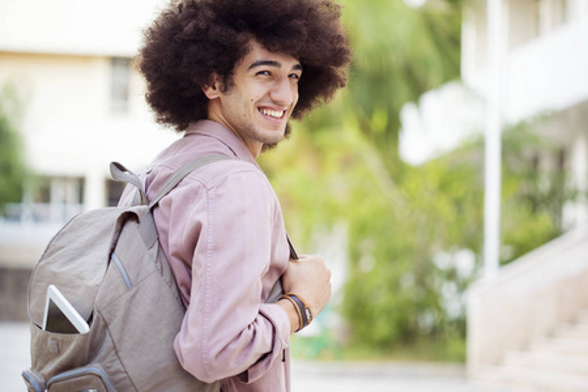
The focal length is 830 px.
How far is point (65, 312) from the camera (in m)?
1.80
